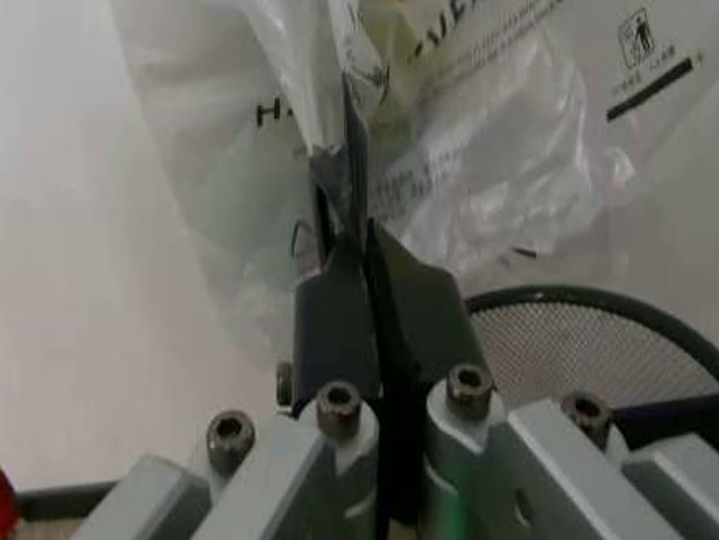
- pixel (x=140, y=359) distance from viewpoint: 64.6 cm.
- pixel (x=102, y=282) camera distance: 60.9 cm.
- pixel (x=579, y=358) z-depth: 51.6 cm.
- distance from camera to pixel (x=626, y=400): 52.3 cm.
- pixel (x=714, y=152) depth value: 42.2 cm.
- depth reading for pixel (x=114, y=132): 52.3 cm.
